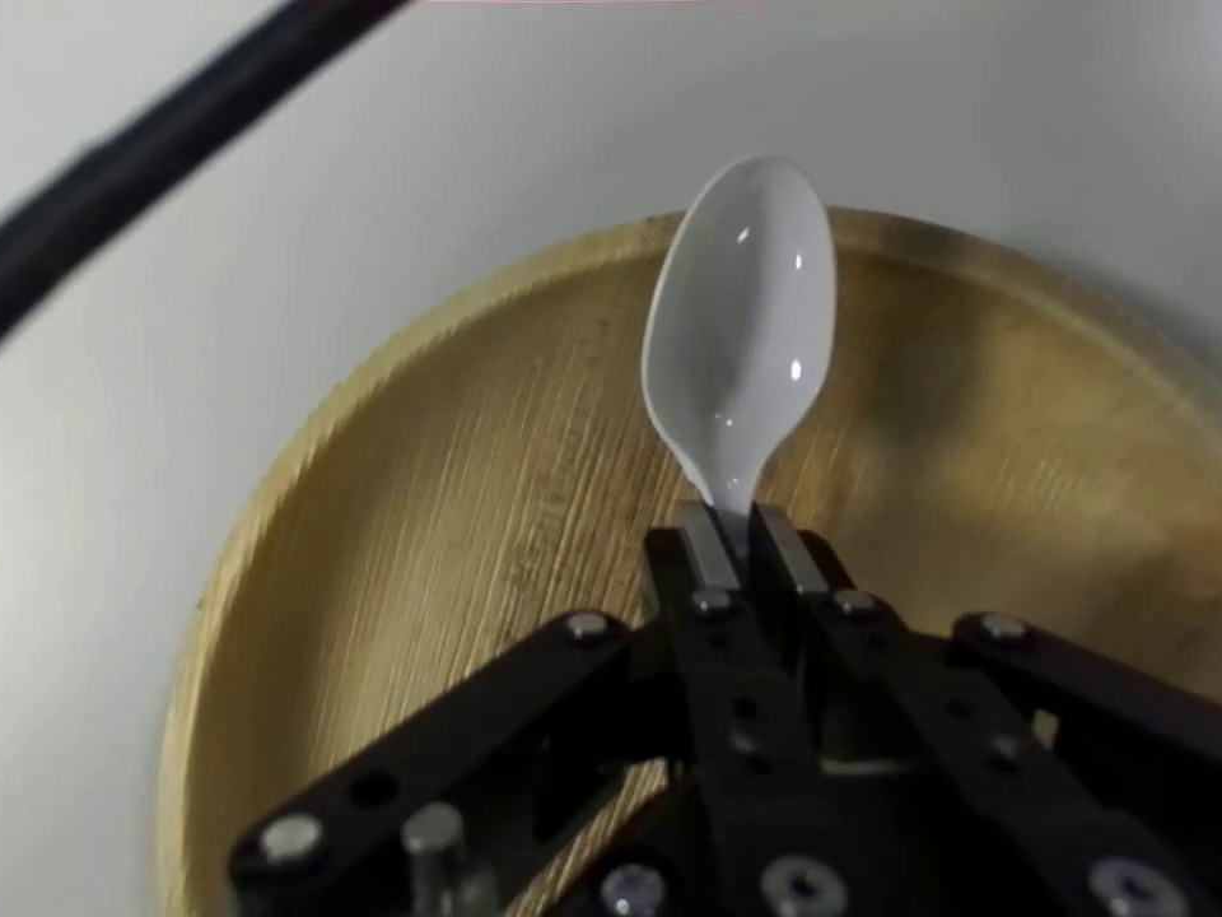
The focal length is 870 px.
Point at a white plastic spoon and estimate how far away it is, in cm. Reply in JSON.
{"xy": [746, 317], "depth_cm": 16.9}
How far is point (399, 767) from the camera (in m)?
0.092
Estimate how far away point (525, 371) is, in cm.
20.6
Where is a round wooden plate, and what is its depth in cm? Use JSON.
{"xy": [421, 573], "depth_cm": 21.0}
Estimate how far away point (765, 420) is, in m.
0.168
